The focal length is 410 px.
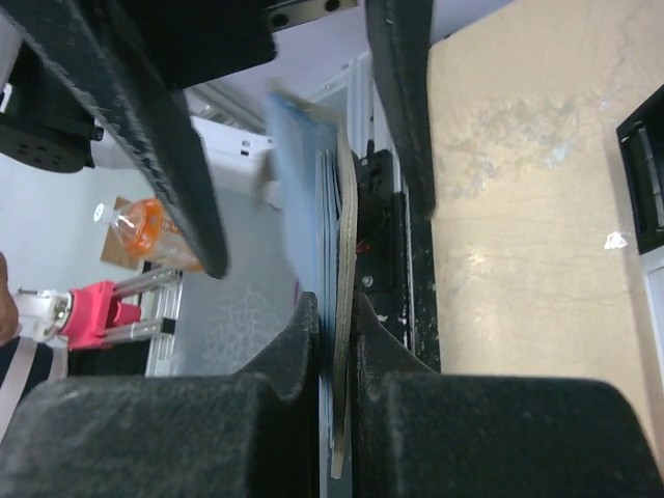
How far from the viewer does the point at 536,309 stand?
39.3 centimetres

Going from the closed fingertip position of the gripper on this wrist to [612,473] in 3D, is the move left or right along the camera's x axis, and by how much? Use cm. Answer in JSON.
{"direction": "right", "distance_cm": 2.1}

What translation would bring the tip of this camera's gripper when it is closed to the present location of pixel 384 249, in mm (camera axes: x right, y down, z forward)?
(59, -22, 368)

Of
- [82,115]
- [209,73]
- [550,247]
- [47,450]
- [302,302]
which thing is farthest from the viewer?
[550,247]

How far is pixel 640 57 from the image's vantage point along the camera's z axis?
0.397 meters

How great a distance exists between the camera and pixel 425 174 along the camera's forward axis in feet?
0.404

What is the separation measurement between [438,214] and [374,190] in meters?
0.103

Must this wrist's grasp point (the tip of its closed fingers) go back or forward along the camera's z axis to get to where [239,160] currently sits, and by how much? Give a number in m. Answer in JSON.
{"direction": "forward", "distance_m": 0.247}

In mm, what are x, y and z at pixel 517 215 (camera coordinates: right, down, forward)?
(190, -42, 432)

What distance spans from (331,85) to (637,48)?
1.426 ft

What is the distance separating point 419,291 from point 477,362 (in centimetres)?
10.6

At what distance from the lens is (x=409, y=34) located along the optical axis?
0.107 metres

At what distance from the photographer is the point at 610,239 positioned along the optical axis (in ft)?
1.211

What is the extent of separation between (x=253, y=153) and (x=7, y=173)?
2.638m

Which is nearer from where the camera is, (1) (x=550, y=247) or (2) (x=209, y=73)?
(2) (x=209, y=73)

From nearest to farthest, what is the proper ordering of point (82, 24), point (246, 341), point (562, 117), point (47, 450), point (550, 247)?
point (47, 450)
point (82, 24)
point (550, 247)
point (562, 117)
point (246, 341)

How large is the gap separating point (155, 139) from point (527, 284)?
1.260 ft

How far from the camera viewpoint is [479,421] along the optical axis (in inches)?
1.26

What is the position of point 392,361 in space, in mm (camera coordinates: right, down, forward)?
(11, 22, 83)

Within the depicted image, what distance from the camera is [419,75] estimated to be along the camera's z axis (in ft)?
0.367

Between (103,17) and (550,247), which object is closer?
(103,17)

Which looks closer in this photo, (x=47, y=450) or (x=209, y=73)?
(x=47, y=450)

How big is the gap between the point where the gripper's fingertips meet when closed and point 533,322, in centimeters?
31.1

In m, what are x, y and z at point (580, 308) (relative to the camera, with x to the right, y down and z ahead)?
(0.221, 0.049, 0.369)

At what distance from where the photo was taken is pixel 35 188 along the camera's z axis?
2384 millimetres

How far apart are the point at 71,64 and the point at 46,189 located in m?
2.890

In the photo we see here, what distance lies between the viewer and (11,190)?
230.3cm
